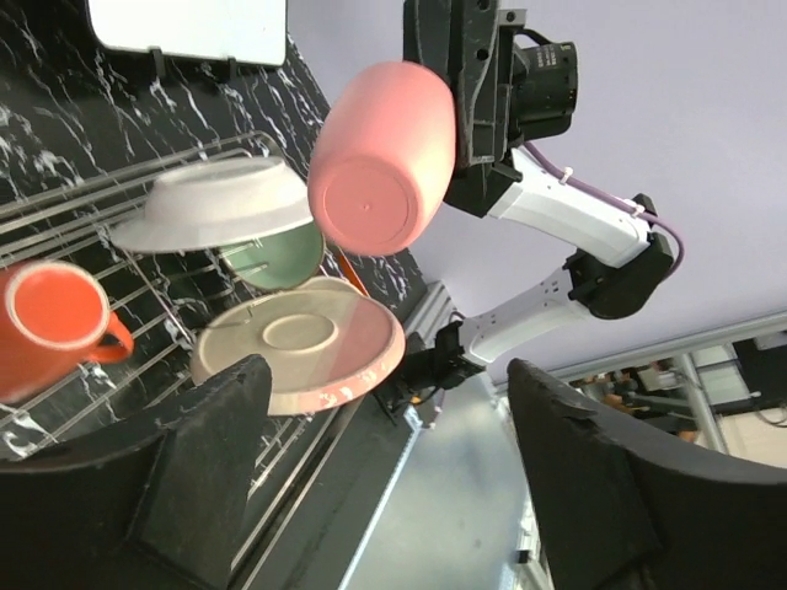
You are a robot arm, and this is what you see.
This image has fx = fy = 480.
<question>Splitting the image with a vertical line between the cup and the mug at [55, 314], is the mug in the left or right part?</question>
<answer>left</answer>
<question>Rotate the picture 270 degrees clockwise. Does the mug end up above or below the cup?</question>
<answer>below</answer>
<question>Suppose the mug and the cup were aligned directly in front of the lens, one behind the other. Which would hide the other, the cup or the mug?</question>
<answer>the cup</answer>
